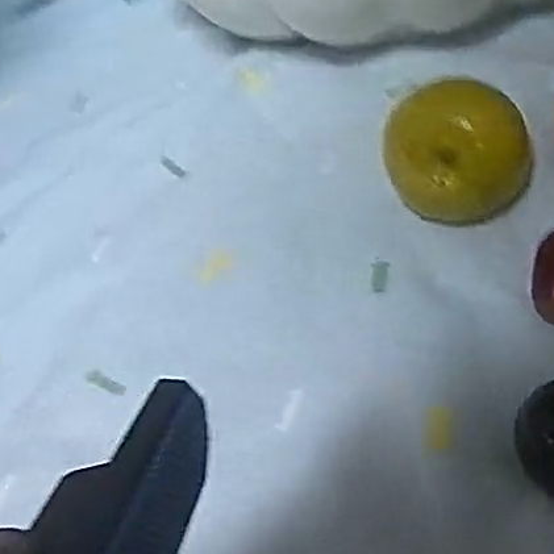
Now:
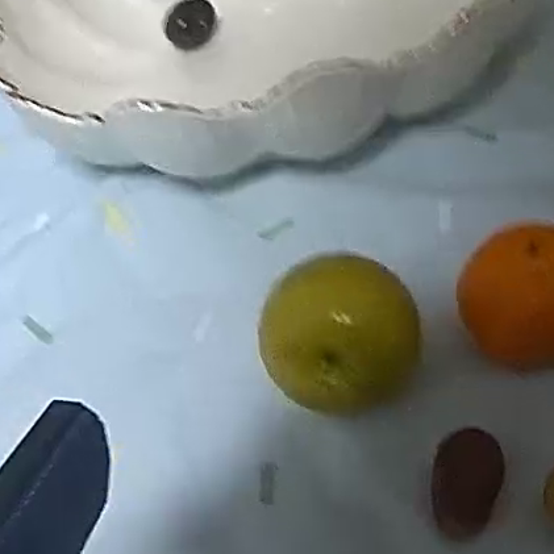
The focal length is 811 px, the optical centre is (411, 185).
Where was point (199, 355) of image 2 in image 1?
[325, 182]
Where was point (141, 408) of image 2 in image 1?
[266, 220]
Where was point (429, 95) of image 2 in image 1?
out of view
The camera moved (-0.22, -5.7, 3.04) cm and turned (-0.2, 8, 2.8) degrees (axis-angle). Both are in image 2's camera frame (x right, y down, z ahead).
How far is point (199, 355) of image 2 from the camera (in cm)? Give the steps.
Same point in image 1: (325, 182)
Lens distortion: too large to triangulate
Estimated depth ≈ 26.2 cm
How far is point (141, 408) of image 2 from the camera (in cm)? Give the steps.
Same point in image 1: (266, 220)
Lens distortion: too large to triangulate
Estimated depth ≈ 24.8 cm
